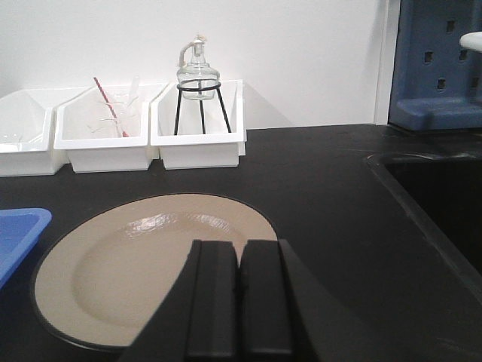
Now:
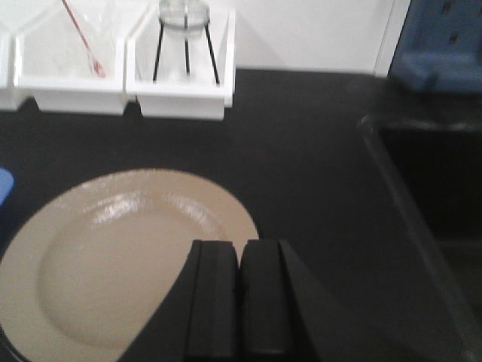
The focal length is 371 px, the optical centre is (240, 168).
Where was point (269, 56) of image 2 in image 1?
[277, 117]
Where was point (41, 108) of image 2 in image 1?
[76, 171]
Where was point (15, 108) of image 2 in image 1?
[52, 172]
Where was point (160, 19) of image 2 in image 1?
[178, 86]
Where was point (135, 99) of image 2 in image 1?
[158, 157]
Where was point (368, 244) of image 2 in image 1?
[387, 246]
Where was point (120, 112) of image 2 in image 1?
[146, 167]
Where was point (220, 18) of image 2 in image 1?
[230, 86]
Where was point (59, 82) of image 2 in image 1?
[93, 142]
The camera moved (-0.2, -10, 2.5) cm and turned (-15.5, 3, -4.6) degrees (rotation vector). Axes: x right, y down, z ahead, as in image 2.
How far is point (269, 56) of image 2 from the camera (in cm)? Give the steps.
Match in image 1: (277, 117)
Lens distortion: small
With the camera's turn undone = (277, 117) rotated by (15.5, -3, 4.6) degrees = (268, 11)
Disparity in y = 11 - 56 = -45 px
Pixels from centre = 11 - 168 = -157 px
Depth = (focal length * move down - pixels from centre * move ahead) / disparity = (371 * (-10) - (-157) * 2.5) / (-45) = (-3710 - (-392.5)) / (-45) = -3317.5 / (-45) = 73.7 cm
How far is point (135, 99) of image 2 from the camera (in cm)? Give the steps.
Match in image 1: (158, 157)
Lens distortion: small
With the camera's turn undone = (158, 157) rotated by (15.5, -3, 4.6) degrees = (138, 44)
Disparity in y = 44 - 99 = -55 px
Pixels from centre = 44 - 168 = -124 px
Depth = (focal length * move down - pixels from centre * move ahead) / disparity = (371 * (-10) - (-124) * 2.5) / (-55) = (-3710 - (-310)) / (-55) = -3400 / (-55) = 61.8 cm
